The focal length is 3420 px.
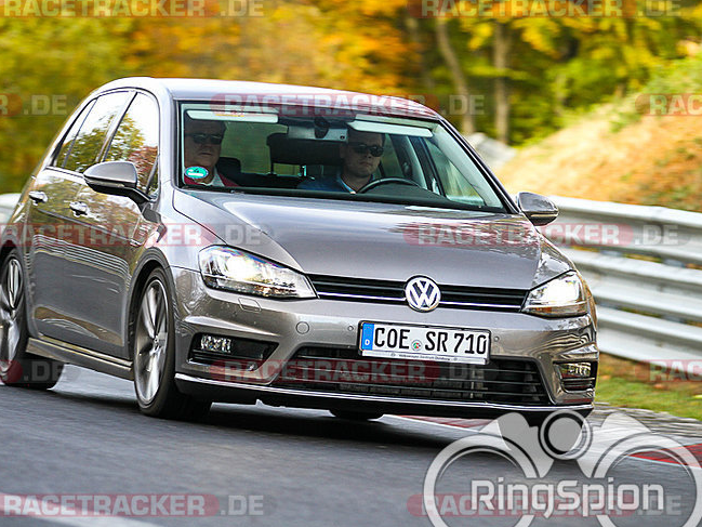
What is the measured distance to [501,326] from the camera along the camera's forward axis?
15.2 meters

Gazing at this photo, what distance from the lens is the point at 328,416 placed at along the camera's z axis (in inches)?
761

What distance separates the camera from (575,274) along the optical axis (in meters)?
16.1

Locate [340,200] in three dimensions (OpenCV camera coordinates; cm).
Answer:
(-5, -31, 1675)

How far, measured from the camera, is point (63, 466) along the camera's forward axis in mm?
12804

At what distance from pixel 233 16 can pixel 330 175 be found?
60.7m

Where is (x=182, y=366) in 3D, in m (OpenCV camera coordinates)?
(-0.75, 0.46, 15.22)

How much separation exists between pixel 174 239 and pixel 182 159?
4.07 feet

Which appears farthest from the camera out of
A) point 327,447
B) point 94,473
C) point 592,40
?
point 592,40

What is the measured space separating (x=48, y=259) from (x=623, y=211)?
6.79 metres

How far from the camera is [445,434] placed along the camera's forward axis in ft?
57.7

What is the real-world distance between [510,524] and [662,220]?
40.0 feet

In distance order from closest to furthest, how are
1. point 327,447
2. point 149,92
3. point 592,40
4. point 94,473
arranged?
point 94,473 < point 327,447 < point 149,92 < point 592,40

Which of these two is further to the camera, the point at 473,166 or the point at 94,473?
the point at 473,166

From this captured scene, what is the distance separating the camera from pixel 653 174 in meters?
31.2

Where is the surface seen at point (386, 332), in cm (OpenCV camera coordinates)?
(16, 30, 1485)

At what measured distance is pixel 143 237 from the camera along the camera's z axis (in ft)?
53.6

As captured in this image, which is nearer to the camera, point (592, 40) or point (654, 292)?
point (654, 292)

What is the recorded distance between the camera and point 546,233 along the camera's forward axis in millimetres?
25969

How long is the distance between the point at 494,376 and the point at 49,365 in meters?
5.36

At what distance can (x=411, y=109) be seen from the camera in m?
19.0

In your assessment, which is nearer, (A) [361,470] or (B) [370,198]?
(A) [361,470]

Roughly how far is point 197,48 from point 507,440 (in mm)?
62024
